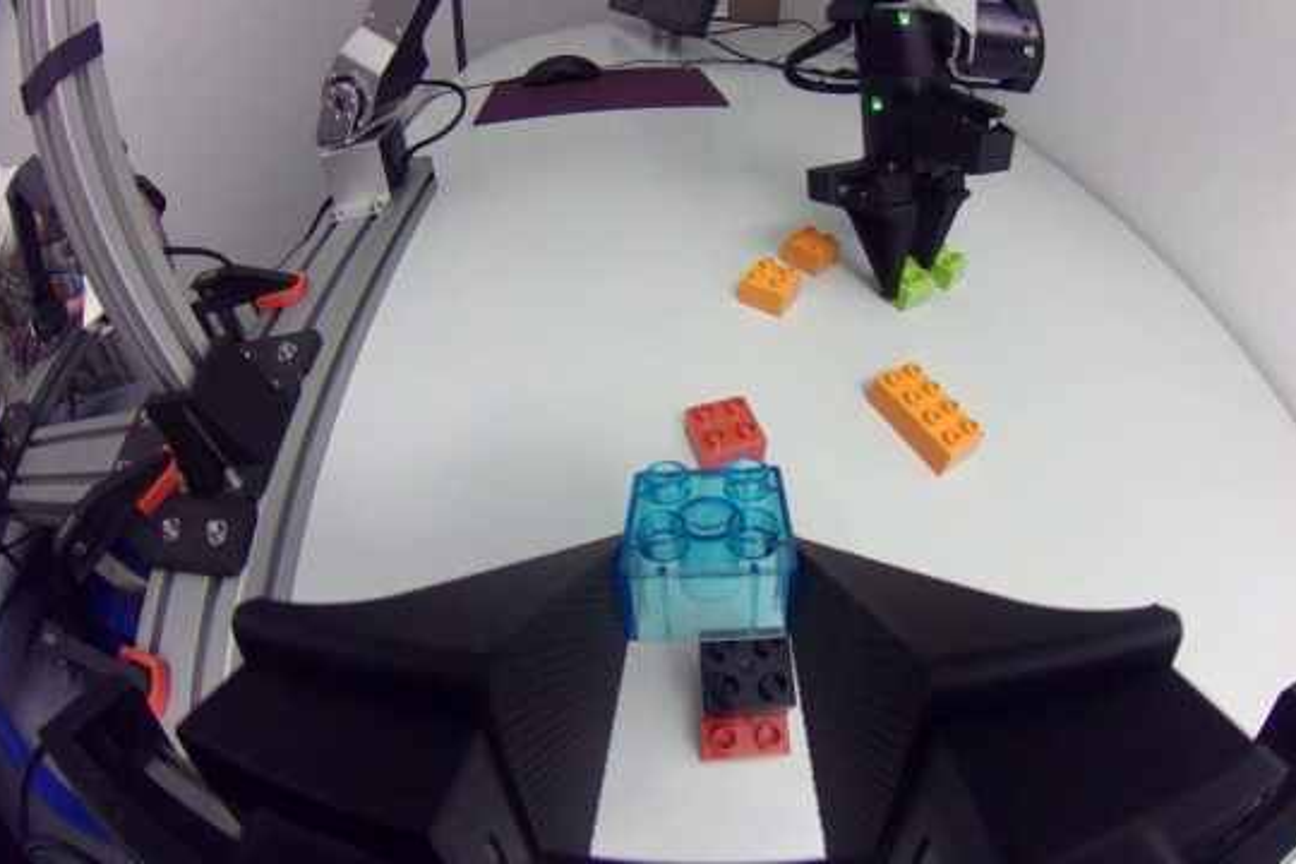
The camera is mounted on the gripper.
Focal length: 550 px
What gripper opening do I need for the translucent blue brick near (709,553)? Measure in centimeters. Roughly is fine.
3 centimeters
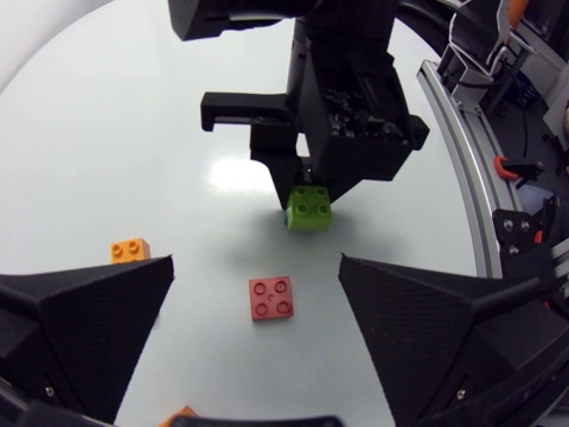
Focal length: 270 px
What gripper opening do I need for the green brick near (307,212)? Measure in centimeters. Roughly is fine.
3 centimeters
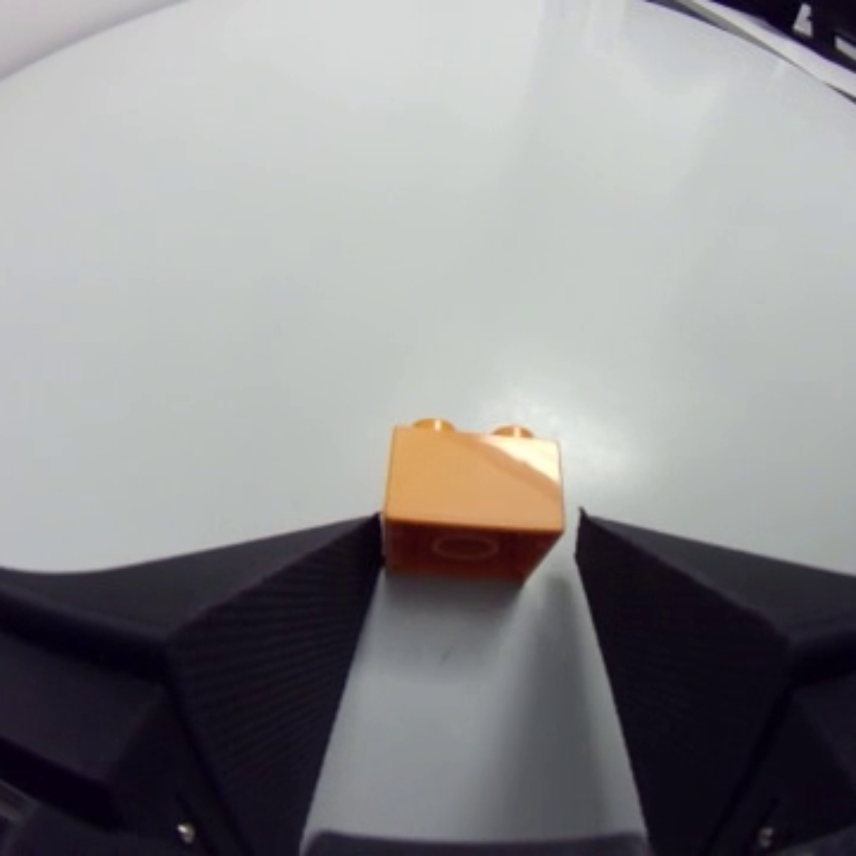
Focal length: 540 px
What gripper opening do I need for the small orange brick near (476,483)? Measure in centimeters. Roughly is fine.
4 centimeters
